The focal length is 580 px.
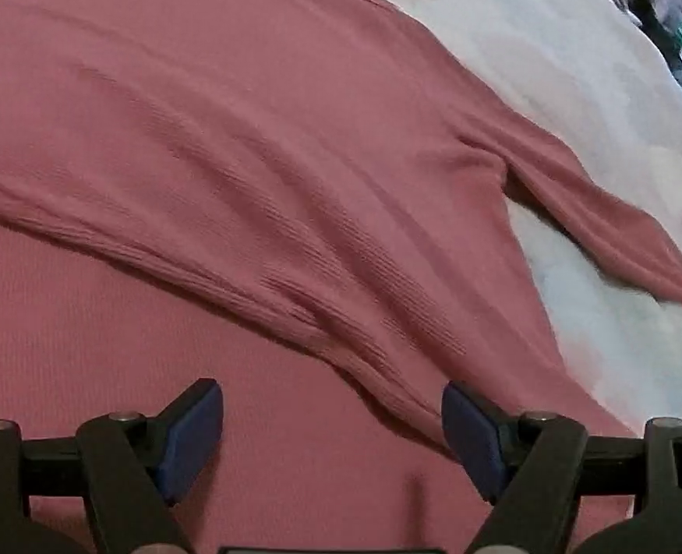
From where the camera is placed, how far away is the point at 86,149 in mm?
185

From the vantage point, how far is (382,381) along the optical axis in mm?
188

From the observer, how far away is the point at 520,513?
7.2 centimetres

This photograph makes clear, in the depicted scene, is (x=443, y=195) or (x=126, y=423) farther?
(x=443, y=195)

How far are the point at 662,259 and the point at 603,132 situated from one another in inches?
5.39

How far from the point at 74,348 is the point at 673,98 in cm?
72.1

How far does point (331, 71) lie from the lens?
294 mm

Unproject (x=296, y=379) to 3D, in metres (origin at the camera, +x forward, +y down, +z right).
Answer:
(0.181, 0.032, -0.014)

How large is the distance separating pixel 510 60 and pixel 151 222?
1.200 feet

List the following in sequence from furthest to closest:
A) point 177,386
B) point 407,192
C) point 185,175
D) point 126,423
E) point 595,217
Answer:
point 595,217 → point 407,192 → point 185,175 → point 177,386 → point 126,423

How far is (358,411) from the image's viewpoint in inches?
7.26

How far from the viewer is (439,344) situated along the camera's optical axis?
205 millimetres

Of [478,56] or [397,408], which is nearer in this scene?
[397,408]

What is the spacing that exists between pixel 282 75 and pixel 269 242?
112 mm

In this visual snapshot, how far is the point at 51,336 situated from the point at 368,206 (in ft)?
0.41

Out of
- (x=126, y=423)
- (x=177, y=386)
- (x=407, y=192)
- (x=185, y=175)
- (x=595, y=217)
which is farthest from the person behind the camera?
(x=595, y=217)

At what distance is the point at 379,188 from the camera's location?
244 mm

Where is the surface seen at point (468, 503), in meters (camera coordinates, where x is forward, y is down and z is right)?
(0.182, 0.076, 0.043)

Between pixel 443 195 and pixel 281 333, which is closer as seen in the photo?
pixel 281 333

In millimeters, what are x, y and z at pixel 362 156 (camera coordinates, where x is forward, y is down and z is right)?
(258, -54, 10)

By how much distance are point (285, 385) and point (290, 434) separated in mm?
16

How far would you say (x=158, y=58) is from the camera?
230 mm

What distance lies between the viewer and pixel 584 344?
0.945 feet
